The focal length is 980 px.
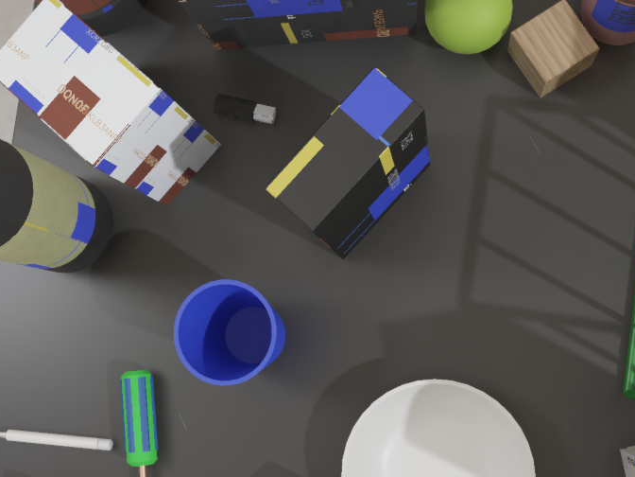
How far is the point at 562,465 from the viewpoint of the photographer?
695mm

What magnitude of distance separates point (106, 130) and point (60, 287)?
206mm

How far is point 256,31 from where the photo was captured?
72.6 centimetres

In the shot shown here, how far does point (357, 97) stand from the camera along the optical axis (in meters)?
0.571

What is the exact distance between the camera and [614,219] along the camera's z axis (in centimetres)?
71.0

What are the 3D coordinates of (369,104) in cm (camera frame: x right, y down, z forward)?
(3.0, -7.8, 56.9)

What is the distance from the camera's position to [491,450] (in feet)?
2.280

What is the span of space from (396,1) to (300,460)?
13.21 inches

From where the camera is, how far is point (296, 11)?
2.257ft

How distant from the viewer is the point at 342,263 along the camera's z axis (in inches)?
28.84

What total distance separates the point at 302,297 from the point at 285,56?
18.7 centimetres

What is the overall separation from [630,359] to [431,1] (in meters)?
0.288

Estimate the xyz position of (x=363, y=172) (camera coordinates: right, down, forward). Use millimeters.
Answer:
(26, -38, 565)

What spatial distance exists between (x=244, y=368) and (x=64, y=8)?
0.274 m

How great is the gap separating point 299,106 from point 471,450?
0.285 meters

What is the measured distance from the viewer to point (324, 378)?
0.724 metres

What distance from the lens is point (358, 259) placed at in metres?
0.731

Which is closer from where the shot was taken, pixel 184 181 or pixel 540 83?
pixel 540 83

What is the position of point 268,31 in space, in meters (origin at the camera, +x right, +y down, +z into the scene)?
(-0.036, -0.154, 0.727)
